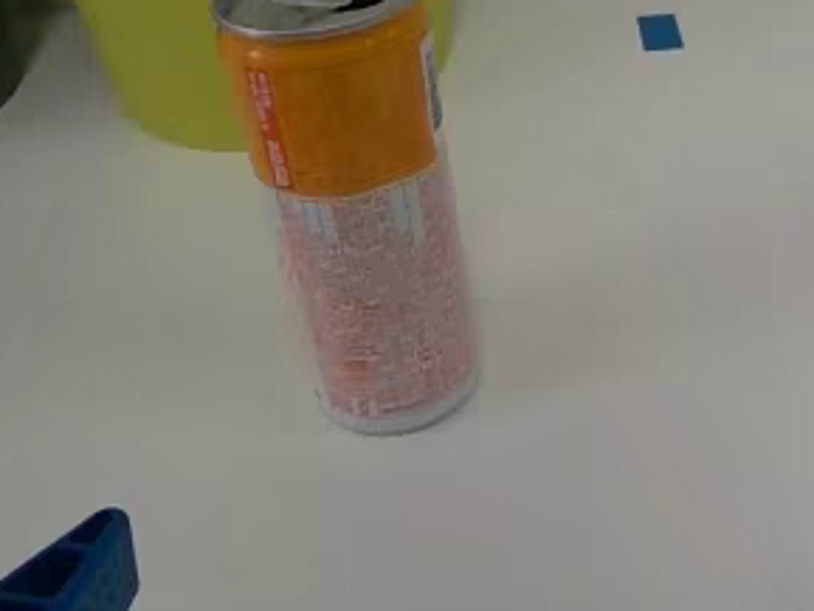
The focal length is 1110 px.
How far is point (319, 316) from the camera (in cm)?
30.1
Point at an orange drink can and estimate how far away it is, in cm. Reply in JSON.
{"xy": [336, 91], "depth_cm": 25.7}
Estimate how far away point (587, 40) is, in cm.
53.4
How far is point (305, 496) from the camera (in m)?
0.310
